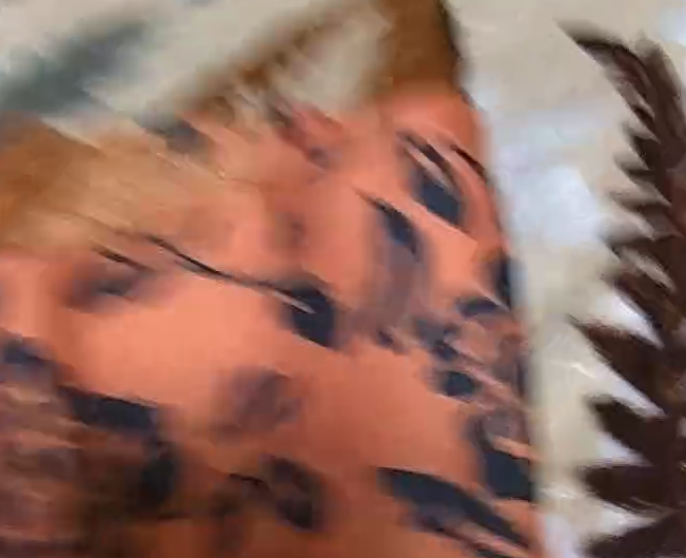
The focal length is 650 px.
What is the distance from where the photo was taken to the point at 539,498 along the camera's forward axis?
139 millimetres

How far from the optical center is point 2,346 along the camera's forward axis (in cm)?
17.7

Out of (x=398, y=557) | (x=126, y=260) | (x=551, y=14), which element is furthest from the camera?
(x=551, y=14)

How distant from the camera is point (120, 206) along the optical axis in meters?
0.205

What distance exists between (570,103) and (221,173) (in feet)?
0.412

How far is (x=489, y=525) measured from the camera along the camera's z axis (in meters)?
0.131

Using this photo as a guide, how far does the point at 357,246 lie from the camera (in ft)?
0.603

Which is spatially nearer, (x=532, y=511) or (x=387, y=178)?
(x=532, y=511)

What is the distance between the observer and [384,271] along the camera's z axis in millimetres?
177

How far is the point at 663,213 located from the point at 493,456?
0.101 meters

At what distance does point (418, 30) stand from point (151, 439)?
0.629 ft

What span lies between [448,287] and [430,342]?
0.018 metres

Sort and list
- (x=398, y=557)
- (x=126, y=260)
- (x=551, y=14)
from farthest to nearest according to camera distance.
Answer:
(x=551, y=14) > (x=126, y=260) > (x=398, y=557)

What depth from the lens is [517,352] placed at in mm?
163

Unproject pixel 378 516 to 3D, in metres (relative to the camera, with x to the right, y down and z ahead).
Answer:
(0.009, 0.050, 0.133)

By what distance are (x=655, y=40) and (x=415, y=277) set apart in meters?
0.163

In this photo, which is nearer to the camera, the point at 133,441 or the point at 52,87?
the point at 133,441

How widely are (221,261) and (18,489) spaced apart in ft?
0.282

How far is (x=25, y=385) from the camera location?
16.7 centimetres

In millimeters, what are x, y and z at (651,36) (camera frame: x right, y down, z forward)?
(131, -105, 236)

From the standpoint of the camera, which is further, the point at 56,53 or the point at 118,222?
the point at 56,53

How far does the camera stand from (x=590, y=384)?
0.515 feet

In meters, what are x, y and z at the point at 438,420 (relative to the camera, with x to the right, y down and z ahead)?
(0.023, 0.032, 0.147)
